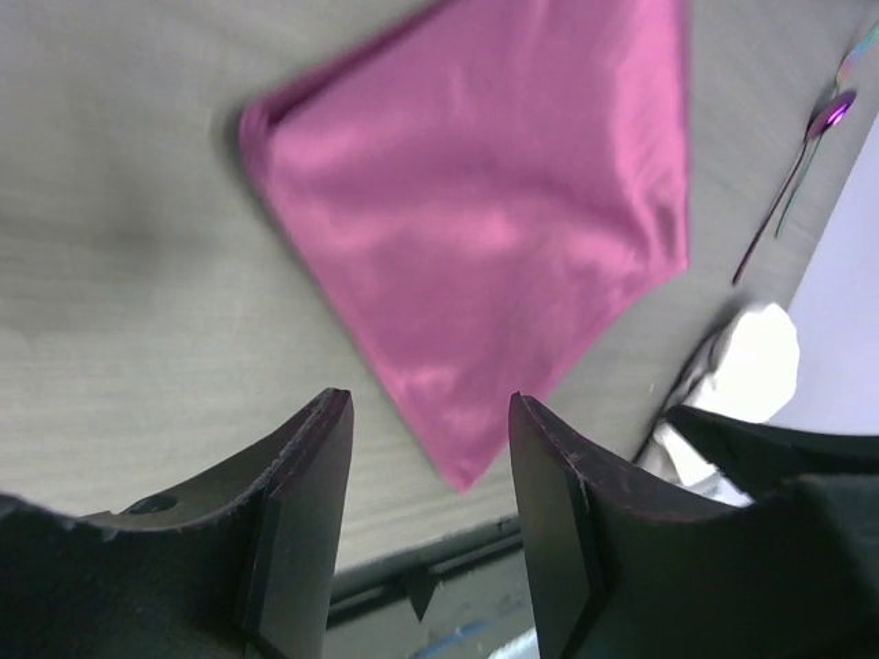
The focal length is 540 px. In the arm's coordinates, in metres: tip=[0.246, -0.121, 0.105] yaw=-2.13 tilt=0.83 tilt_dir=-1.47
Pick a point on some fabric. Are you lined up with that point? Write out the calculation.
Fabric: pixel (474, 179)
Where the gripper would land if lowered straight down: (284, 313)
Offset right in the picture: about 0.098 m
Offset up in the picture: about 0.043 m
Picture right, in the arm's axes = (cos(yaw), sin(yaw)) = (cos(-2.13), sin(-2.13)) = (-0.531, -0.848)
Picture up, in the arm's axes = (-sin(yaw), cos(yaw)) = (0.848, -0.531)
Move = offset right * picture right + offset up * picture up = 0.098 * (-0.531, -0.848) + 0.043 * (0.848, -0.531) = (-0.016, -0.106) m
Target = tip + move = (0.246, -0.121) + (-0.016, -0.106) = (0.230, -0.227) m
Distance to move = sqrt((-0.016)^2 + (-0.106)^2) = 0.107 m
Lined up (within 0.02 m)? 0.107 >= 0.02, so no
